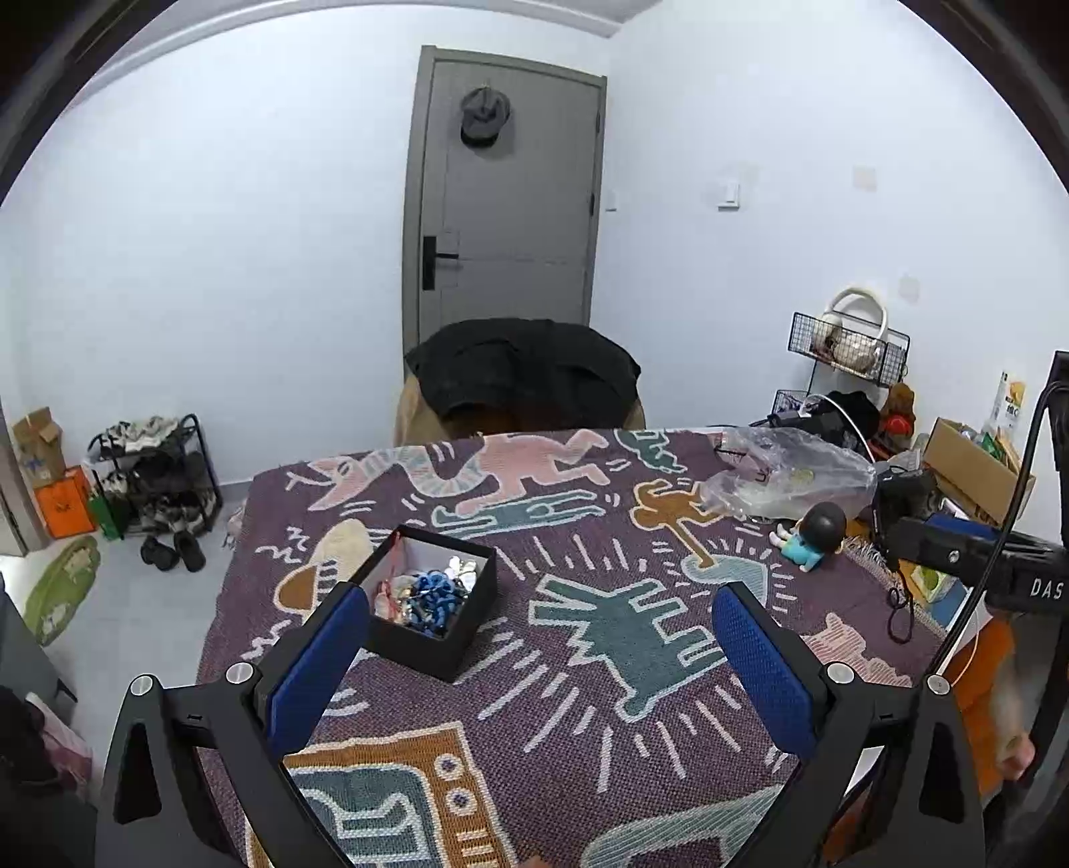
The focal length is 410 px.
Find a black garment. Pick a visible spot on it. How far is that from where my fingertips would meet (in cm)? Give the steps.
Where the fingertips would meet: at (537, 571), depth ≈ 13.1 cm
Black garment: at (562, 374), depth ≈ 82.0 cm
Forward = object depth − fingertip depth = 82.0 − 13.1 = 68.9 cm
Right of the fingertips ≈ 4.9 cm
Down from the fingertips ≈ -21.6 cm
Total distance = √(forward² + right² + down²) = √(68.9² + 4.9² + (-21.6)²) = 72.4 cm
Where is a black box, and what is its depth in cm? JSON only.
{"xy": [432, 655], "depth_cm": 28.1}
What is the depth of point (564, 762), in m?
0.24
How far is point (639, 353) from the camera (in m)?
1.59
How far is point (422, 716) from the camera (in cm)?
26.5
